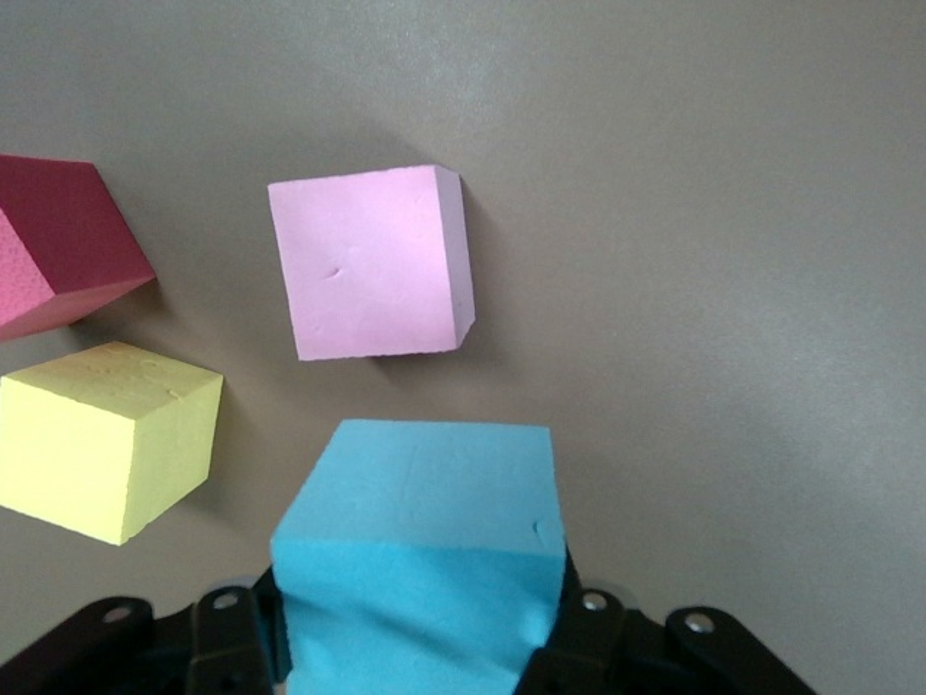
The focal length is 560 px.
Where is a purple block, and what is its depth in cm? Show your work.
Position in the image: (374, 257)
Edges: (363, 174), (384, 353)
Size in the image = sqrt((384 - 363)^2 + (353 - 174)^2) = 180 px
Real size: about 6.1 cm
Distance from the camera = focal length * real size / size in the image = 560 * 6.1 / 180 = 19.0 cm
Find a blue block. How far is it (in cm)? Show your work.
Position in the image: (420, 543)
Edges: (272, 557), (565, 557)
Size in the image = 565 - 272 = 293 px
Real size: about 6.3 cm
Distance from the camera = focal length * real size / size in the image = 560 * 6.3 / 293 = 12.0 cm
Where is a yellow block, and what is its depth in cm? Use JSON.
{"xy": [107, 426], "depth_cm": 21.9}
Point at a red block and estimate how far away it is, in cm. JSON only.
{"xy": [73, 257], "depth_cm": 22.9}
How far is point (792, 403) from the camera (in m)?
0.247
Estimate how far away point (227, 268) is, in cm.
26.3
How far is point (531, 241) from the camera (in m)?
0.243
